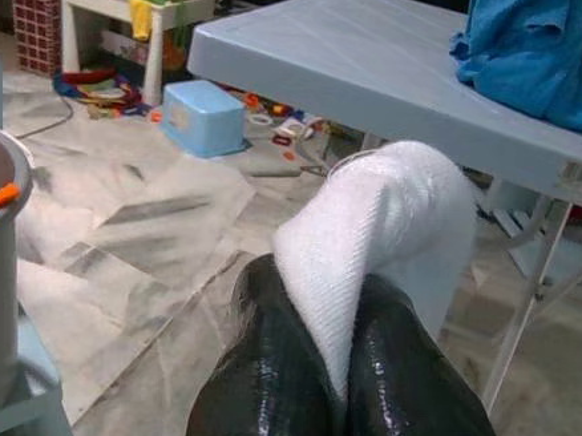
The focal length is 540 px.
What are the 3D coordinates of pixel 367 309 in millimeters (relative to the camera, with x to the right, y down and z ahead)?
(10, 12, 70)

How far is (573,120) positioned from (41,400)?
698 mm

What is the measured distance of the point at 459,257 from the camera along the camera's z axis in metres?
0.116

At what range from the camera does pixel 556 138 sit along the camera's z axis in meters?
0.512

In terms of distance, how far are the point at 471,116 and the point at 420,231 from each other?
442mm

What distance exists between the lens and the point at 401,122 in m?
0.511

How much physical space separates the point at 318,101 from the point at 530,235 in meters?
0.619

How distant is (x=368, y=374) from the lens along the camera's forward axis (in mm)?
62

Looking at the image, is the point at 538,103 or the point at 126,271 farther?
the point at 126,271

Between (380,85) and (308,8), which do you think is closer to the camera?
(380,85)

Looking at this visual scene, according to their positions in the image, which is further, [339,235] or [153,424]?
[153,424]

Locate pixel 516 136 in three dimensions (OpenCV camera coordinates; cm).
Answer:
(20.1, -7.2, 49.1)

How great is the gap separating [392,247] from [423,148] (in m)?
0.032

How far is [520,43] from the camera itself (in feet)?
1.844

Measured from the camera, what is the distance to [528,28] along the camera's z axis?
0.553 m

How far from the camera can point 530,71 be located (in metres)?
0.546

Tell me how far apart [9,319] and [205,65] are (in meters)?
0.356

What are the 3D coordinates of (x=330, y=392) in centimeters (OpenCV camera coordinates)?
(0.5, 2.0, 6.2)

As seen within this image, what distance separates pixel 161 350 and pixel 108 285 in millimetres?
240

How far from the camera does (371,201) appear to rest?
82 mm

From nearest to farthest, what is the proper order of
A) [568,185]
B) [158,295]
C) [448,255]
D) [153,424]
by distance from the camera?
[448,255] < [568,185] < [153,424] < [158,295]

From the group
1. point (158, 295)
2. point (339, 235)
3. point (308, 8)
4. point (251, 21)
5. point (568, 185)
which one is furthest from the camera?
point (158, 295)

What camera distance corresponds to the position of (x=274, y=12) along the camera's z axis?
0.684 metres
